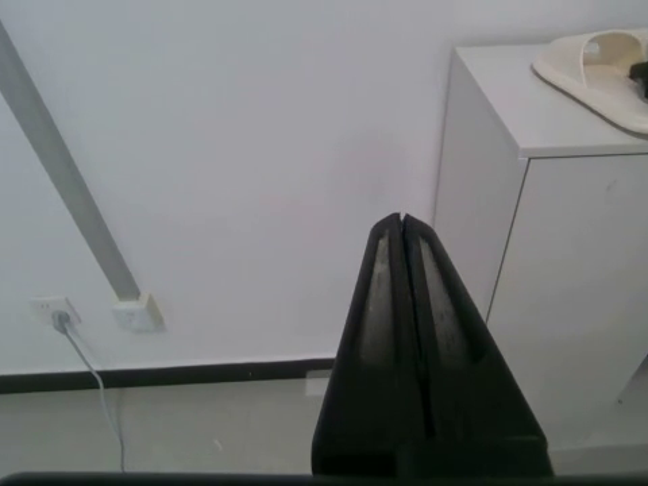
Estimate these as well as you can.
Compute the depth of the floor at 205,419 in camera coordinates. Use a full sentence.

Along the camera's viewing axis, the floor at 205,419 is 80.2 cm out.

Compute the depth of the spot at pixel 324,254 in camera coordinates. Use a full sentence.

Along the camera's viewing axis, the spot at pixel 324,254 is 65.2 cm out.

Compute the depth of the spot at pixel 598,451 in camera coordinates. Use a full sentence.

Along the camera's viewing axis, the spot at pixel 598,451 is 69.5 cm out.

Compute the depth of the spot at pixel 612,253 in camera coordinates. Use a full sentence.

Along the camera's viewing axis, the spot at pixel 612,253 is 35.1 cm out.

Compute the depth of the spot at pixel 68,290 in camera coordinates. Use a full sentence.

Along the camera's viewing axis, the spot at pixel 68,290 is 69.5 cm out.

